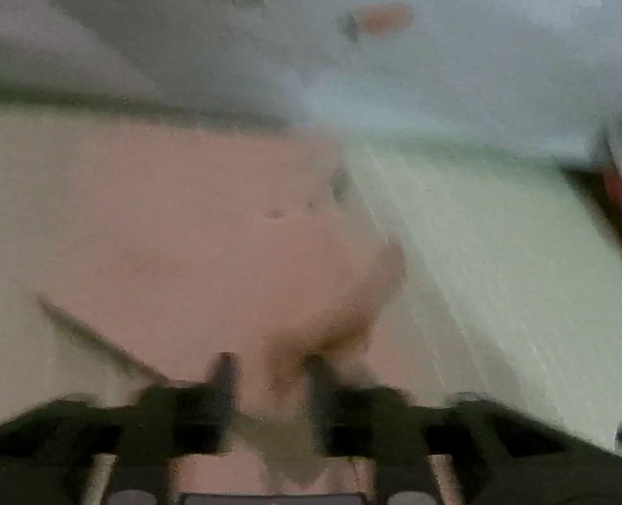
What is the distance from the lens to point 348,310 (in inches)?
13.91

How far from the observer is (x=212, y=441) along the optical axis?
9.0 cm

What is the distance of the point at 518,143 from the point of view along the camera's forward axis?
25.25 inches

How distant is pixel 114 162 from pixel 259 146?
0.492ft

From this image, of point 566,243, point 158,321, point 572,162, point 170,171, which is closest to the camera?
point 158,321

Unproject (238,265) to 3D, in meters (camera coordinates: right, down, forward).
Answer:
(-0.054, 0.010, 0.351)

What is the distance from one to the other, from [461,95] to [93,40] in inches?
16.02

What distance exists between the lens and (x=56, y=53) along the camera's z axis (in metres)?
0.371

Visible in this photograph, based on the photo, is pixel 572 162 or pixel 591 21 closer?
pixel 591 21

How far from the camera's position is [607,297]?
0.511 metres

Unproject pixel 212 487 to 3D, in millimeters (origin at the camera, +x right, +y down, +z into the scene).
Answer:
(-50, 125, 226)

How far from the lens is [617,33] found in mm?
452

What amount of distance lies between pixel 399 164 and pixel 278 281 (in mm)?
257

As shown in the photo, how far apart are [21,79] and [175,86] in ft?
0.518

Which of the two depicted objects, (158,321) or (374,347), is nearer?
(158,321)

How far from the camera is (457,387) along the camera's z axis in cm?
33.7

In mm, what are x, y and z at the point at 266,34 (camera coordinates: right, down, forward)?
(-38, -202, 407)

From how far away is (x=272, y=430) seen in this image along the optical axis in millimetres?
258

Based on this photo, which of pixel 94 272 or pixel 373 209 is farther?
pixel 373 209

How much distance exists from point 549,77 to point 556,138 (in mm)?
159

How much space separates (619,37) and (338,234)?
446 mm

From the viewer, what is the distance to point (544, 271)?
49.5 centimetres

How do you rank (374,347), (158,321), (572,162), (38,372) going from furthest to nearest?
(572,162), (374,347), (158,321), (38,372)
